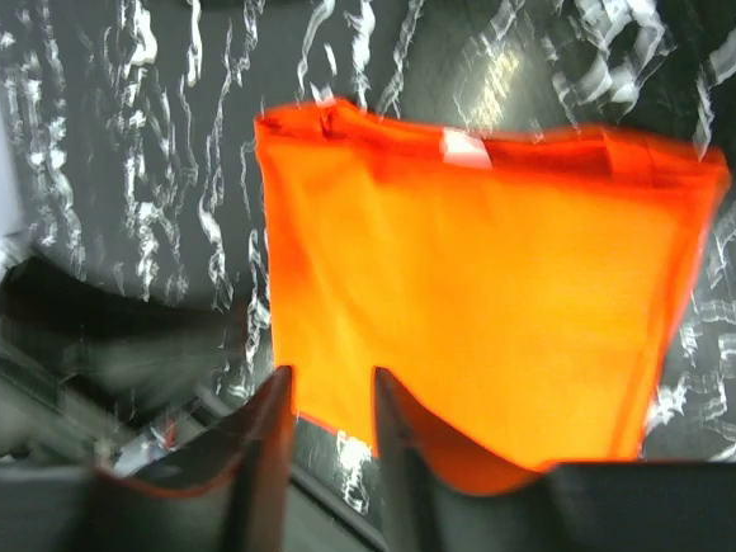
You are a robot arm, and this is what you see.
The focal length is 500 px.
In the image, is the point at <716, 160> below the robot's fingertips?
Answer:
No
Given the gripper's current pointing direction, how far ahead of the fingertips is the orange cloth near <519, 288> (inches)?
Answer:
About 3.0 inches
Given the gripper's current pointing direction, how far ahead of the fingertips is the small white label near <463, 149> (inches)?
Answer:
About 5.1 inches
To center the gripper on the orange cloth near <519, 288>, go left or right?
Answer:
Right
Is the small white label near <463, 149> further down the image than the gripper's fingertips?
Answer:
No
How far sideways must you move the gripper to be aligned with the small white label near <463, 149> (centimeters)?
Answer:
6.2 centimeters right
